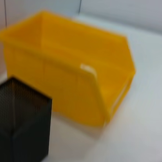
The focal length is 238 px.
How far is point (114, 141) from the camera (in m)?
0.39
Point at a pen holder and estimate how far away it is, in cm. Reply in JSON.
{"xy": [13, 127], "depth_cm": 26.3}
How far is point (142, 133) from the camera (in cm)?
40.4
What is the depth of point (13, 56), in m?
0.42
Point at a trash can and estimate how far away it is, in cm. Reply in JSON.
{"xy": [67, 76], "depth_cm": 36.7}
